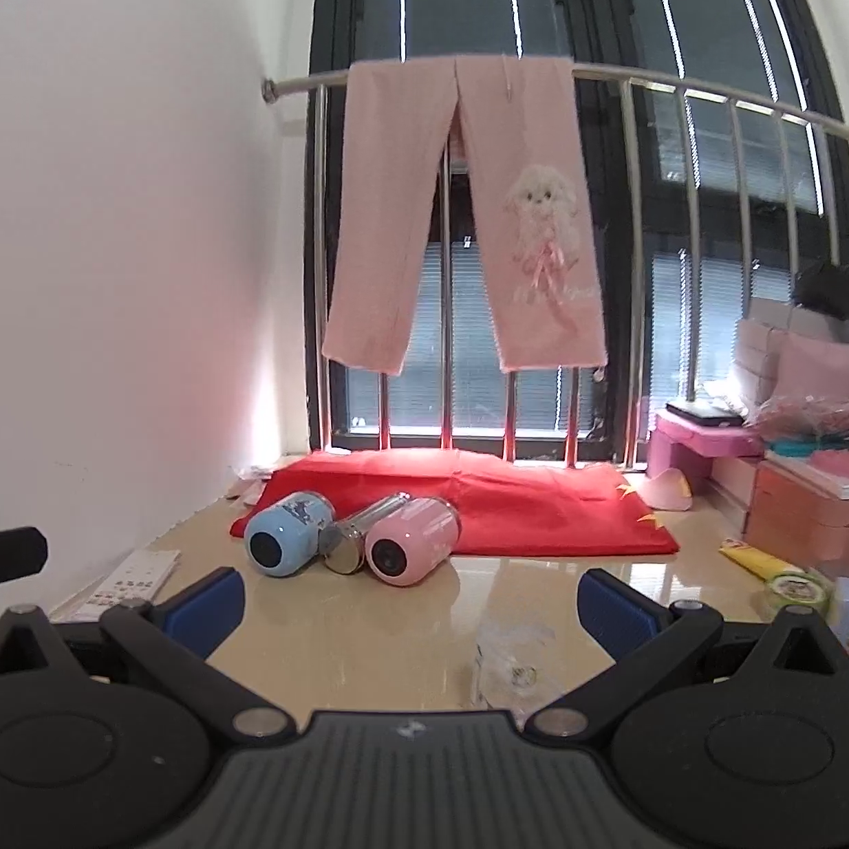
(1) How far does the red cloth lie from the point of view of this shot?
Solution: 76.8 cm
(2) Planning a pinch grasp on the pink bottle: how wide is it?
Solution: 7.8 cm
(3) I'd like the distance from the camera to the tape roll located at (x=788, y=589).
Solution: 42.6 cm
